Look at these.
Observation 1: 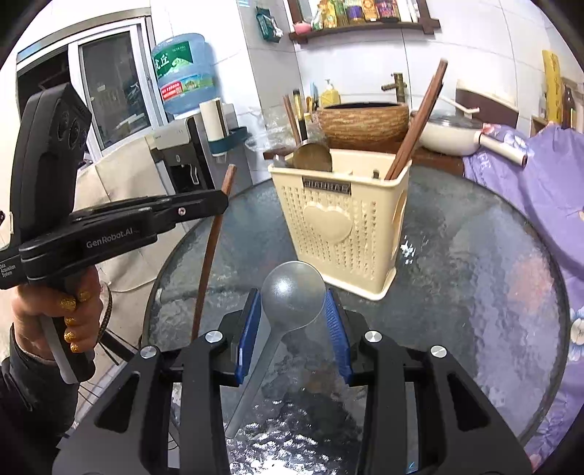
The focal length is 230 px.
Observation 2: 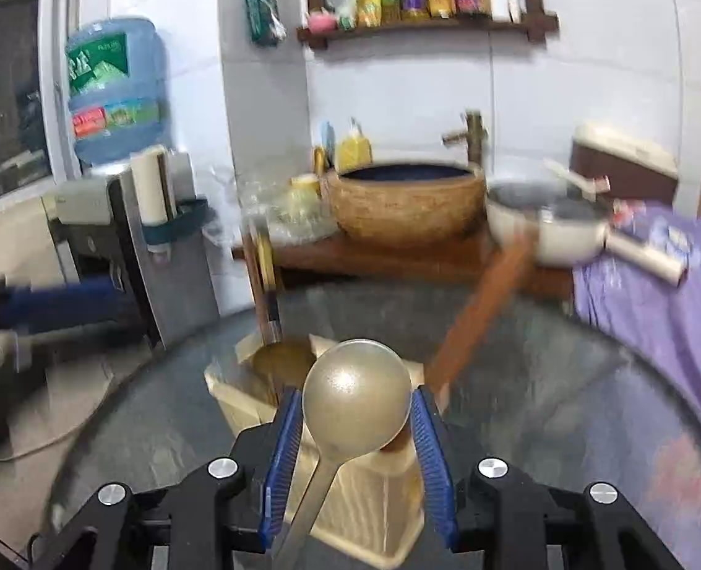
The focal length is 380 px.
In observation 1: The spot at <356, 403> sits 16.4 cm from the camera.
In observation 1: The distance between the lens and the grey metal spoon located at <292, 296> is 12.8 cm.
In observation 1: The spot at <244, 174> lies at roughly 109.5 cm from the camera.
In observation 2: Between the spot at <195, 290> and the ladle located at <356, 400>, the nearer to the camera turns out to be the ladle located at <356, 400>.
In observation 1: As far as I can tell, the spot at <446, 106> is 74.9 cm from the camera.
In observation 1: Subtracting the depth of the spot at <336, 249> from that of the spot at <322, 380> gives -5.8 cm.
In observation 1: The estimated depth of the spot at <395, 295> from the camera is 25.5 cm.
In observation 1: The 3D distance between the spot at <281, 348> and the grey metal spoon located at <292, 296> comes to 13.7 cm.
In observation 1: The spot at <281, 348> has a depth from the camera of 23.1 cm.
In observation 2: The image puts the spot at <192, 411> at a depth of 42.3 cm.
